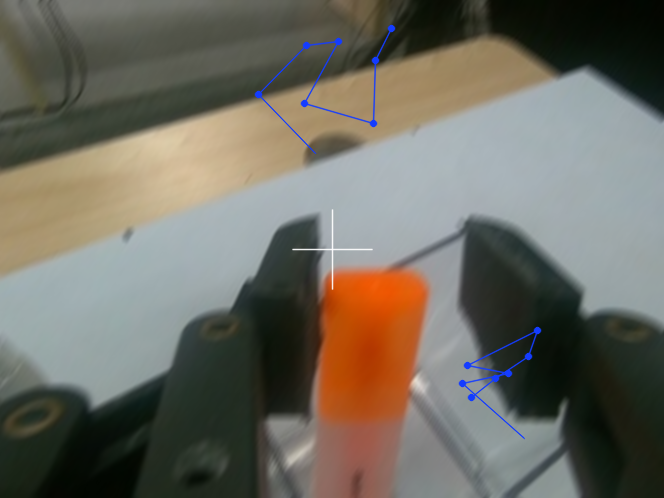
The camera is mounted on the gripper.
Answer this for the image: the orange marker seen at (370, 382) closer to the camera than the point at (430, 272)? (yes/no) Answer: yes
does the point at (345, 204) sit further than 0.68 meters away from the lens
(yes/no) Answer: no
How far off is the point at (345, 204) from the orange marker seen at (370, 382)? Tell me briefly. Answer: Straight line: 0.187 meters.
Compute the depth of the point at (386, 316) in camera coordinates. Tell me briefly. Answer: Approximately 0.088 meters.
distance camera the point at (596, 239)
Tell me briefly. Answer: The camera is 0.274 meters from the point at (596, 239).
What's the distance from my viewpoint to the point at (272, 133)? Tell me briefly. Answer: Close to 0.338 meters.
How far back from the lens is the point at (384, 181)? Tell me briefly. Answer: Estimated at 0.289 meters.
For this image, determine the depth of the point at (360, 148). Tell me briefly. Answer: The point at (360, 148) sits about 0.305 meters away.
